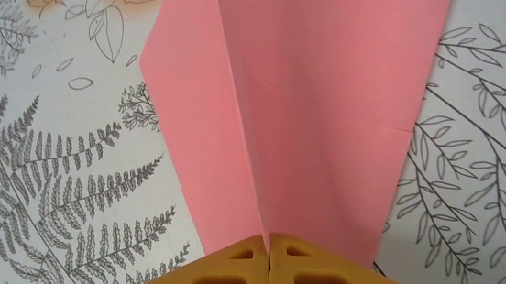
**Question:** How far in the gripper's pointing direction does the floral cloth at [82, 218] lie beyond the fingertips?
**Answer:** 30 millimetres.

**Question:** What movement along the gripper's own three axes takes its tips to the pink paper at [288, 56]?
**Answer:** 6 millimetres right, 40 millimetres up, 41 millimetres forward.

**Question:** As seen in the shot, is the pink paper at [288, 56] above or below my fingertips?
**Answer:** Above.

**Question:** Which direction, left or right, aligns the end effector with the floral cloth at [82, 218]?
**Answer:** Left.

